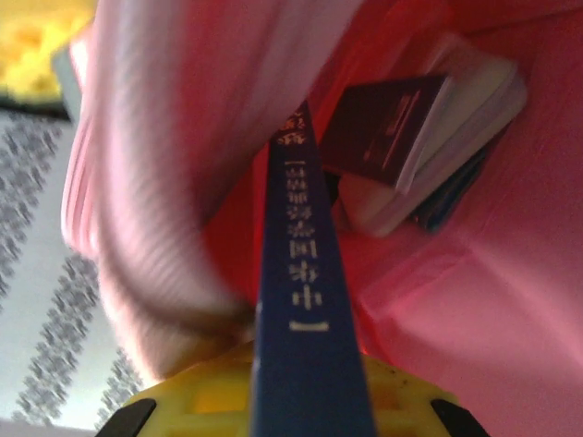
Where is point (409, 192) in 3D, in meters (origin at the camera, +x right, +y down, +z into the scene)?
(0.084, -0.018, 0.256)

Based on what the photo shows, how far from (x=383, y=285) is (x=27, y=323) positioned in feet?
1.945

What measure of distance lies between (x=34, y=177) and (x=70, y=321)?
25.2 centimetres

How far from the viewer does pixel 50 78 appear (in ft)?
0.465

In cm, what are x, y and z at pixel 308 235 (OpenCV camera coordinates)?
(0.3, 0.3, 6.7)

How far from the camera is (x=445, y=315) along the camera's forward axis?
0.848ft

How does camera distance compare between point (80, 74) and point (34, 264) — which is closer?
point (80, 74)

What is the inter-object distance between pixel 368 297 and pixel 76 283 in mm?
555

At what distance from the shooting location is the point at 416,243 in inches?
11.09

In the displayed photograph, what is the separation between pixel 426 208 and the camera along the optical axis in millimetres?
265

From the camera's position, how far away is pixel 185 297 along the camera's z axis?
8.4 centimetres

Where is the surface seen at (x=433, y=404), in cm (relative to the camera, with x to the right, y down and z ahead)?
(2.4, 3.1, 6.0)

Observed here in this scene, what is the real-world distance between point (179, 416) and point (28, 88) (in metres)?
0.146

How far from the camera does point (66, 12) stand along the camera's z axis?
117 millimetres

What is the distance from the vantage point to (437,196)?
10.24 inches

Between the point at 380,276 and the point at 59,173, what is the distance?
57.2 cm

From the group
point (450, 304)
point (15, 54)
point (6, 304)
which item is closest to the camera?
point (15, 54)

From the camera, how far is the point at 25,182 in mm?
576

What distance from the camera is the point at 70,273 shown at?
0.624 metres

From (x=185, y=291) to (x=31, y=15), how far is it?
0.104 metres

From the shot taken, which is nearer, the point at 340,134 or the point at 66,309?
the point at 340,134

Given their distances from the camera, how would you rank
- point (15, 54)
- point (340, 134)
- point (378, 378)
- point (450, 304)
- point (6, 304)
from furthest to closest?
1. point (6, 304)
2. point (340, 134)
3. point (450, 304)
4. point (15, 54)
5. point (378, 378)

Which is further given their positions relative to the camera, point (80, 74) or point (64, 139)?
point (64, 139)
